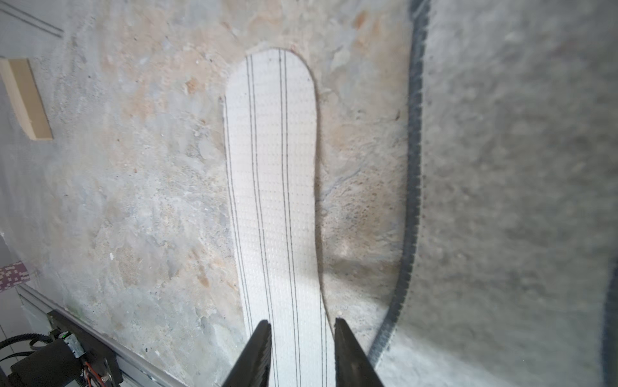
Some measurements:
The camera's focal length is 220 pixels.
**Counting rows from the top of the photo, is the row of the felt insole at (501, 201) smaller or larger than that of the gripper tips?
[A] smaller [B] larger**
[A]

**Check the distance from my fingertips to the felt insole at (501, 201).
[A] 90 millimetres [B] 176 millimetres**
[A]

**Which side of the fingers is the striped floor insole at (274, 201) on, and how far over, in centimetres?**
Left 1.5 centimetres

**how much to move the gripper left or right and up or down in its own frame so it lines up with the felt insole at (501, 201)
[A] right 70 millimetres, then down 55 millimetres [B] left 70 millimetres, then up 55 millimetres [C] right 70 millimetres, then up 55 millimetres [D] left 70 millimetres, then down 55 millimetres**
[C]

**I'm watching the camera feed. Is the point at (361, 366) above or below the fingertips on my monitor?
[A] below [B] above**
[A]

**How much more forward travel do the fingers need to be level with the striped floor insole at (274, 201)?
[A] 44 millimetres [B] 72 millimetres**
[A]

